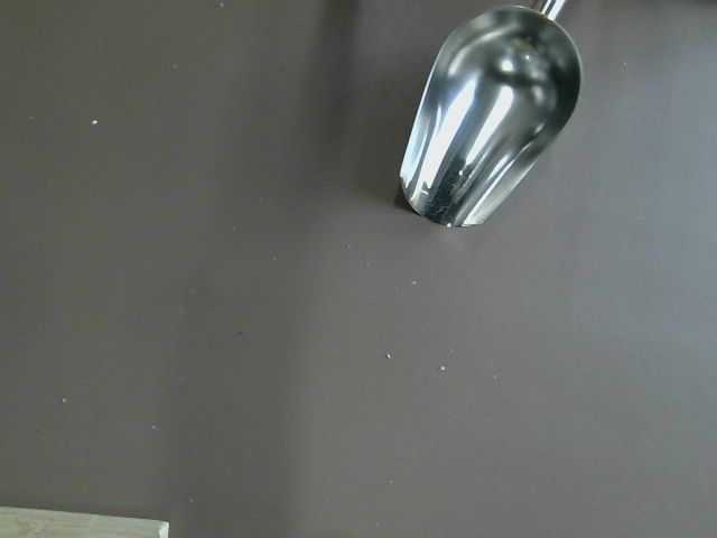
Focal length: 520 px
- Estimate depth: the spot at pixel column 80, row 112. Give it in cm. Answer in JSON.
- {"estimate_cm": 37.4}
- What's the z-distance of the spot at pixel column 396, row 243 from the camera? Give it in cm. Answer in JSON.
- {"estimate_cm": 37.4}
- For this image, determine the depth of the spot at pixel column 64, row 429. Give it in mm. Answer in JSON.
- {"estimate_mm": 363}
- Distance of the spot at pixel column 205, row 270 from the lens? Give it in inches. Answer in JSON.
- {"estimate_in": 14.6}
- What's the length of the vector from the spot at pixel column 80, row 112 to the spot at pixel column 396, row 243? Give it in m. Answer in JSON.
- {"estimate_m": 0.248}
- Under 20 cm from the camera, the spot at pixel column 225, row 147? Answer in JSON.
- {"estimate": false}
